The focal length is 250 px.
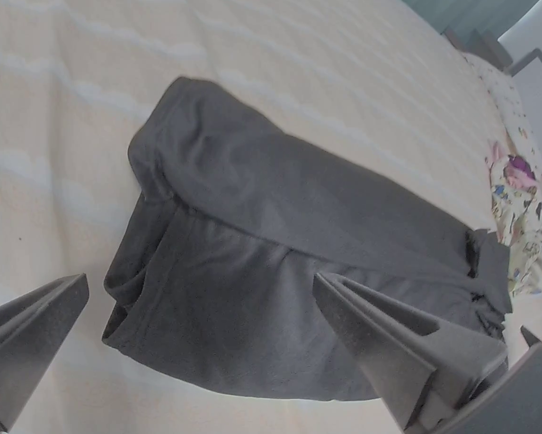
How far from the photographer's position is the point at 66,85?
11.3 cm

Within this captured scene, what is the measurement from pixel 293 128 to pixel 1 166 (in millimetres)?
220

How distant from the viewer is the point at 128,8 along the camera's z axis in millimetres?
150

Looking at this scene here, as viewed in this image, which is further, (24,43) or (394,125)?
(394,125)

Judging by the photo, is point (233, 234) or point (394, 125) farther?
point (394, 125)

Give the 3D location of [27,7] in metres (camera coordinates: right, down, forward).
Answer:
(-0.209, -0.183, 0.094)

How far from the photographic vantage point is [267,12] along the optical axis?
0.252 meters

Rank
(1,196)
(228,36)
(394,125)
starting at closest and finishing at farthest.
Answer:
(1,196), (228,36), (394,125)

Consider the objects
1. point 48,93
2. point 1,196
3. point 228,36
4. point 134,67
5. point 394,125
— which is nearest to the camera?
point 1,196

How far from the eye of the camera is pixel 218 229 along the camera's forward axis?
0.146 metres

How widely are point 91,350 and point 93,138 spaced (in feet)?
0.404

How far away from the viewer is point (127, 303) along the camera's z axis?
0.112m

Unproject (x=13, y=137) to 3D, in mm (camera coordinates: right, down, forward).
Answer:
(-154, -41, 90)

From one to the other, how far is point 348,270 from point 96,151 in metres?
0.195

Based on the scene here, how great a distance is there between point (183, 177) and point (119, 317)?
0.086 m

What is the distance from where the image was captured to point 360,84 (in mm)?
298

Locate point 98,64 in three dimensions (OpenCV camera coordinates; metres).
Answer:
(-0.125, -0.112, 0.128)

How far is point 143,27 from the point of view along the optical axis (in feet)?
0.507

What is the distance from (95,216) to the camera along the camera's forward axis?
4.45 inches

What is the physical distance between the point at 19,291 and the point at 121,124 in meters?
0.118

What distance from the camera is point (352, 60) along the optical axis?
0.312 m

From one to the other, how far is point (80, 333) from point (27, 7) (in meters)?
0.274

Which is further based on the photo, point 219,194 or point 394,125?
point 394,125
